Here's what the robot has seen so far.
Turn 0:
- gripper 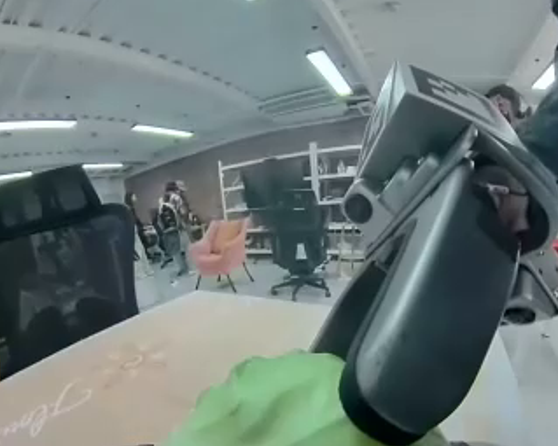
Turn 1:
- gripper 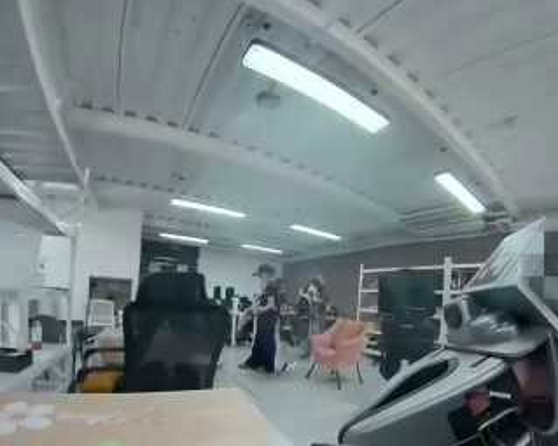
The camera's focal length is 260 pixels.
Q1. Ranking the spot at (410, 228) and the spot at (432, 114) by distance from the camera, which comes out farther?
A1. The spot at (410, 228).

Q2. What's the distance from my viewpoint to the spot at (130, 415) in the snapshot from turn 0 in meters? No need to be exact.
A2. 0.2 meters.

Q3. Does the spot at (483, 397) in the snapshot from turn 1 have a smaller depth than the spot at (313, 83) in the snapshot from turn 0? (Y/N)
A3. Y.

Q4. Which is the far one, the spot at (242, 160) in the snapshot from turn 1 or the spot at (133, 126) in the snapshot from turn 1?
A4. The spot at (242, 160) in the snapshot from turn 1.

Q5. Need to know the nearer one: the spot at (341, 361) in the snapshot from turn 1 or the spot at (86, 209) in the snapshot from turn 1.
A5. The spot at (341, 361) in the snapshot from turn 1.

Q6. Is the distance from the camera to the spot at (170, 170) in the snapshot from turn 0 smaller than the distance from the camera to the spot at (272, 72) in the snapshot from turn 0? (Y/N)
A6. N.

